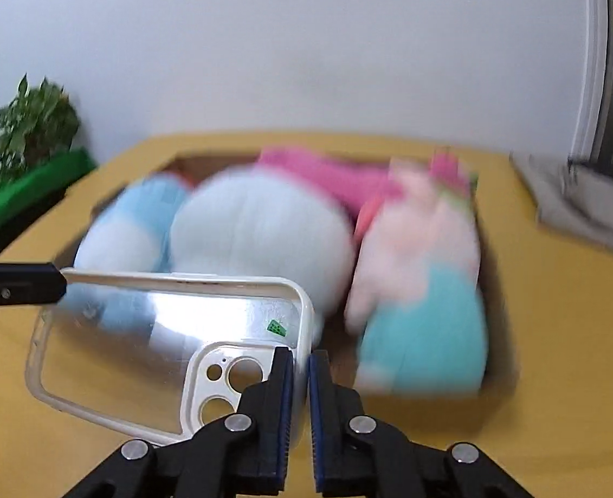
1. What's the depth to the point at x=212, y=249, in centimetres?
23 cm.
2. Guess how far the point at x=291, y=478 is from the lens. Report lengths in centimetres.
20 cm.
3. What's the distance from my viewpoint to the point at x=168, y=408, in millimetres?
119 mm.
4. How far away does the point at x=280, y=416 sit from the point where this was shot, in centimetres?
8 cm.
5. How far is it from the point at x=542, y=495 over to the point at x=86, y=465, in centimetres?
38 cm.
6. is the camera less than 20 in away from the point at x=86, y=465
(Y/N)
Y.
